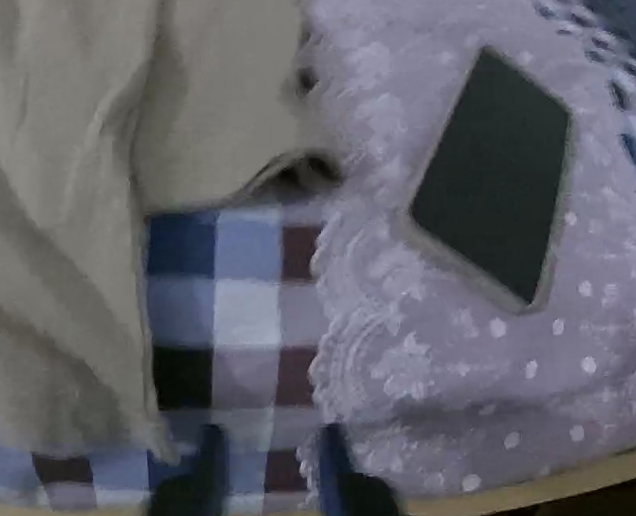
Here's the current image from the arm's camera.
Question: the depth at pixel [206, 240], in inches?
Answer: Close to 7.3 inches.

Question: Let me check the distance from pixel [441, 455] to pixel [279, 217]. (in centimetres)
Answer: Around 12.9 centimetres, point to point.

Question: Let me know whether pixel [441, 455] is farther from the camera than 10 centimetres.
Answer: yes

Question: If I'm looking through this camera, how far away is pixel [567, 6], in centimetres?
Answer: It's 44.1 centimetres away.

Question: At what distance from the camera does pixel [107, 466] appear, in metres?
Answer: About 0.159 metres from the camera.

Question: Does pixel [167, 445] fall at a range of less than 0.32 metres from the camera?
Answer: yes

